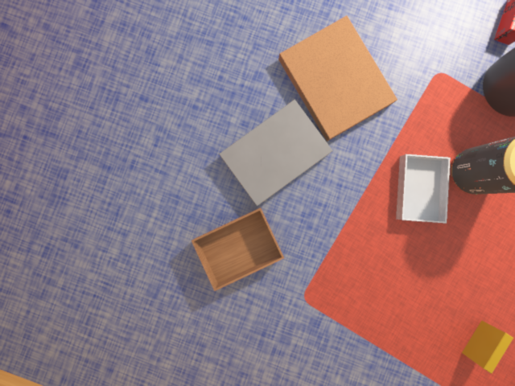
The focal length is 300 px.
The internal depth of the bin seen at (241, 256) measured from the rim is 1.1 in.
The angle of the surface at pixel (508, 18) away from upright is 0 degrees.
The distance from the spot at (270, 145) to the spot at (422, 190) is 9.9 in.
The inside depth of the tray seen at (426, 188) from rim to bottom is 0.7 in.
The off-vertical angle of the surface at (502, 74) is 3 degrees.
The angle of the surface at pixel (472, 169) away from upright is 0 degrees.
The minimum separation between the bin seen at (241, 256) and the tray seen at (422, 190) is 7.4 in.
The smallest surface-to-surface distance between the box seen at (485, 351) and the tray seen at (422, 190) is 6.6 in.
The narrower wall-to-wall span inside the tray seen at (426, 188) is 2.5 in.
